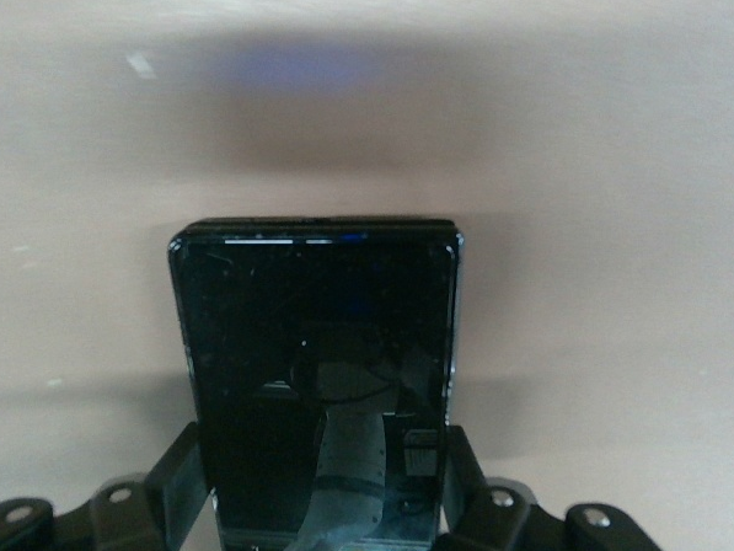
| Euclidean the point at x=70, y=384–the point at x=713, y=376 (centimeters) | 20.1 |
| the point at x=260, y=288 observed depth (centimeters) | 11.9 |
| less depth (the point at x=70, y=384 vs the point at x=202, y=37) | point at x=202, y=37 |
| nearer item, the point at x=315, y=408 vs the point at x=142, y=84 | point at x=142, y=84 |
